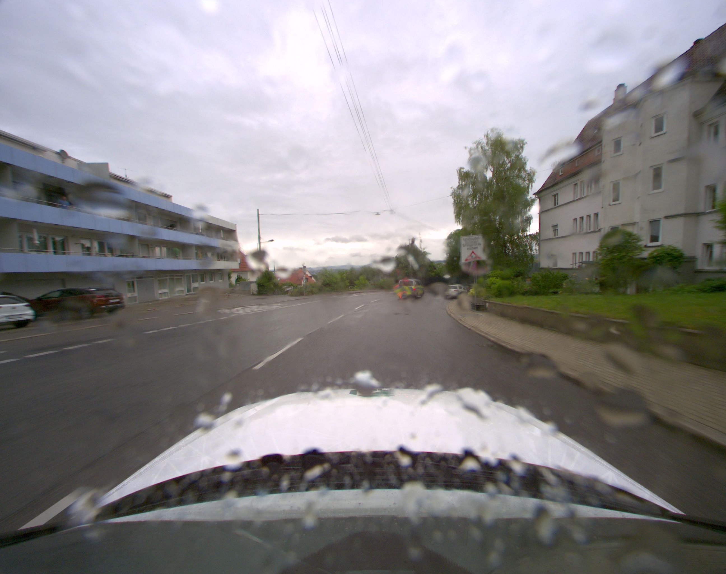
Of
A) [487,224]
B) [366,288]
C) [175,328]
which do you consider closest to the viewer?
[175,328]

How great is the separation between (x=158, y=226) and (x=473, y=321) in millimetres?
30180

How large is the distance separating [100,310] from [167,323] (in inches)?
223

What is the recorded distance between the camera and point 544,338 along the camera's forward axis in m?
6.75

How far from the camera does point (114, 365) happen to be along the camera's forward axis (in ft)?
17.8

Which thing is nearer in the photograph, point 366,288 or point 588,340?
point 588,340

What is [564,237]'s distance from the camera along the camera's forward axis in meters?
25.3

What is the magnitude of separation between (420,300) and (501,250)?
1555cm

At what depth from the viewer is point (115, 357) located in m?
5.98

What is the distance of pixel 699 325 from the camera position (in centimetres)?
440

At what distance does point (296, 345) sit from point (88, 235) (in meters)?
22.8

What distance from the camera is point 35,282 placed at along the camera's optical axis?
53.4 feet

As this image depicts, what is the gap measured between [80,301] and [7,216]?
18.9 ft

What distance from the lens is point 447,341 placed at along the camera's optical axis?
746 centimetres

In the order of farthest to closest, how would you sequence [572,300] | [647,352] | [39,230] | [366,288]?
[366,288] > [39,230] > [572,300] > [647,352]

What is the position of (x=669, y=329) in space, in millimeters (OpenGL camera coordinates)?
(5151, -742, -4638)

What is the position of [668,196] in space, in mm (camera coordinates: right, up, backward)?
(16459, 4816, -14899)

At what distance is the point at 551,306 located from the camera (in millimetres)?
8171

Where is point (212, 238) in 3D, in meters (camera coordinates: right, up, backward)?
(-20.81, 6.12, -36.41)

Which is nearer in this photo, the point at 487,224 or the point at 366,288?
the point at 487,224

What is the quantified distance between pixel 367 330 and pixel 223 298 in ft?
77.3

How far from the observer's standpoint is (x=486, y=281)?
21123 mm

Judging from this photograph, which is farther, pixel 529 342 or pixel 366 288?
pixel 366 288
